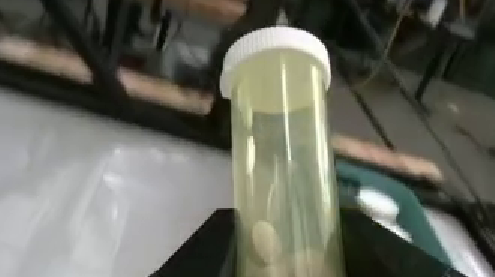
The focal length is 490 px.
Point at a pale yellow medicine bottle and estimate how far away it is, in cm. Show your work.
Location: (284, 169)
Edge pixels: (233, 177), (334, 170)
Apparent size = √((334 − 233)² + (177 − 170)²) = 101 px
True size ≈ 2.1 cm
Distance from the camera = focal length × true size / apparent size = 490 × 2.1 / 101 = 10.2 cm
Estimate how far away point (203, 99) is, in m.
0.746
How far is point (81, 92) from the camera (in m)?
0.636
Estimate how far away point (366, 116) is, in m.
3.511
